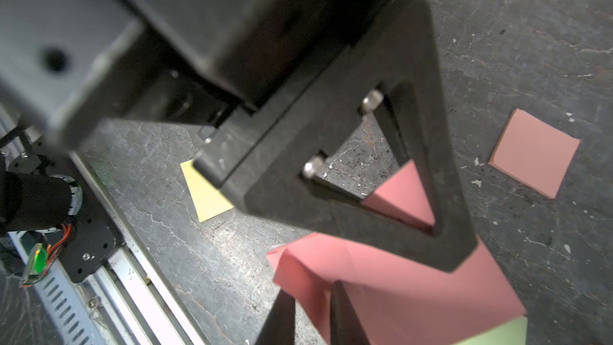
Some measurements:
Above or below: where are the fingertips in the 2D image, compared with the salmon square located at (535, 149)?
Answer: below
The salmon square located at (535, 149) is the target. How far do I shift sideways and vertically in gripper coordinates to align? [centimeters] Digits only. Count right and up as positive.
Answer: [26.7, -2.5]
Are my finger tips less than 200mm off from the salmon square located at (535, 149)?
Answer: no
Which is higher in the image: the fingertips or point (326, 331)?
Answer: the fingertips
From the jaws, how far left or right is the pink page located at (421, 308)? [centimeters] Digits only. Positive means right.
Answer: 4.0
